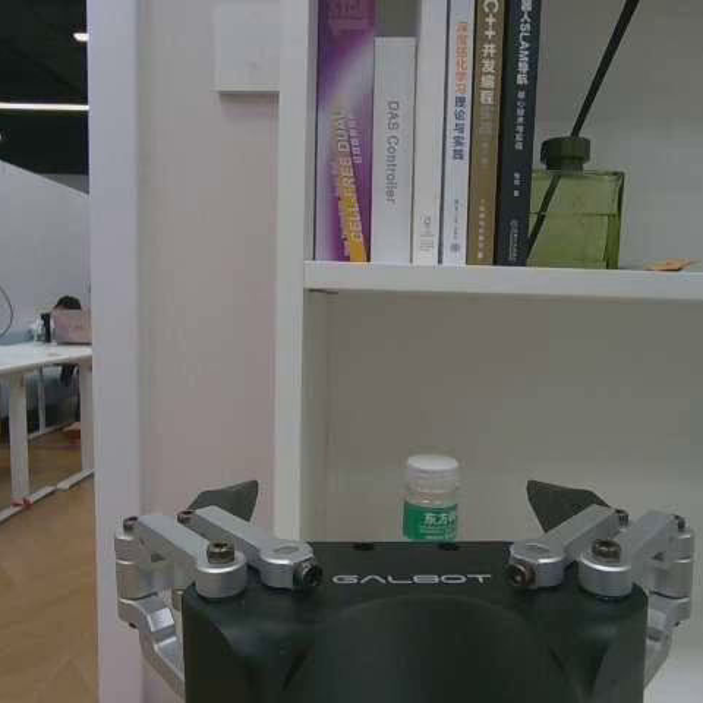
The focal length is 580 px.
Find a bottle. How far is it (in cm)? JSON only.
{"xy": [431, 486], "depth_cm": 41.5}
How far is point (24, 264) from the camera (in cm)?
468.8
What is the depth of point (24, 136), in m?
5.518
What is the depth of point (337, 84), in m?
0.426
